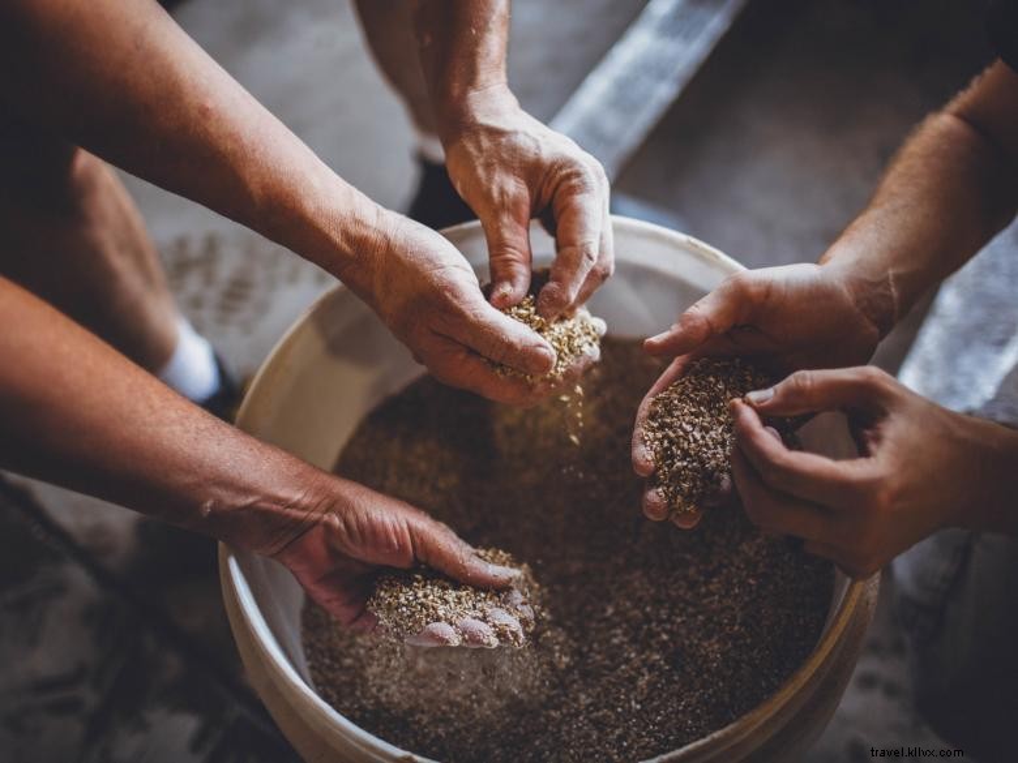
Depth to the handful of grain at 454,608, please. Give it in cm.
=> 66.0
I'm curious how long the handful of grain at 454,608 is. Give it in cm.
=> 9.3
